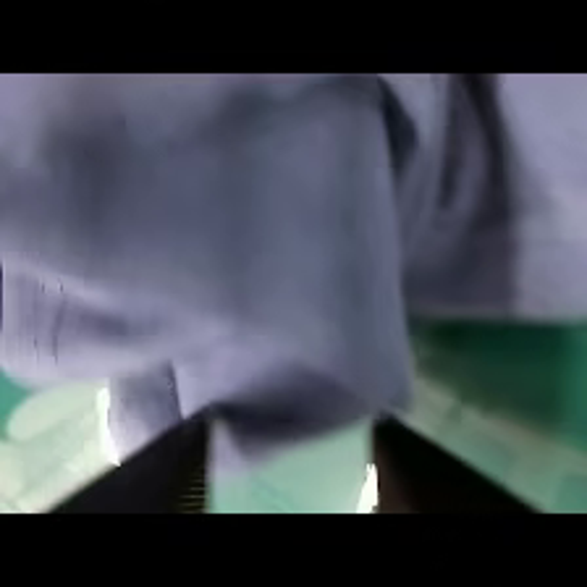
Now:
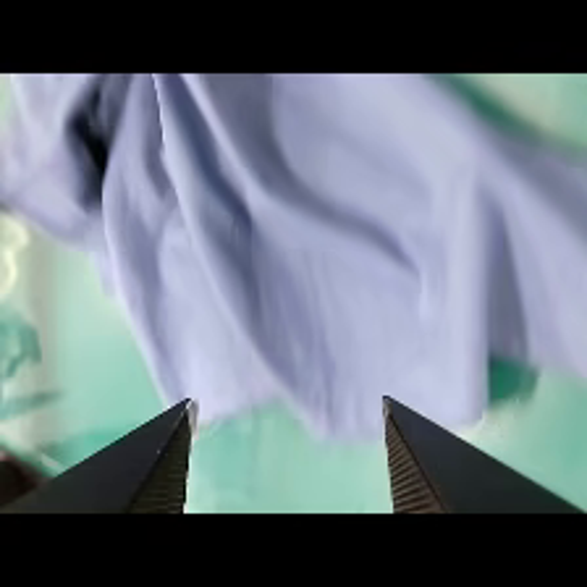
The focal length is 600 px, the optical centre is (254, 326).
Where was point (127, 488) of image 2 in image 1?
on the gripper
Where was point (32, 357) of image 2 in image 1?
out of view
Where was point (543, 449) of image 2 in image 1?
out of view
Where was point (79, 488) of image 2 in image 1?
on the gripper
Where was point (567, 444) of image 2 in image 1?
out of view
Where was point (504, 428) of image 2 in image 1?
out of view
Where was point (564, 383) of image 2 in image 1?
out of view
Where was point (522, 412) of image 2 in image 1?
out of view
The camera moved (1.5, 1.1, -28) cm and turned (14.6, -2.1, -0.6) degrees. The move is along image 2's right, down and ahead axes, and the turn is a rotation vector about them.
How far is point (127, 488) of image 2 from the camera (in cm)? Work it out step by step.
Match in image 1: it moves with the camera, so can't triangulate
Estimated depth ≈ 11.8 cm
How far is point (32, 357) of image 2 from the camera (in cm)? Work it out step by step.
Match in image 1: out of view, so can't triangulate
Estimated depth ≈ 63.3 cm
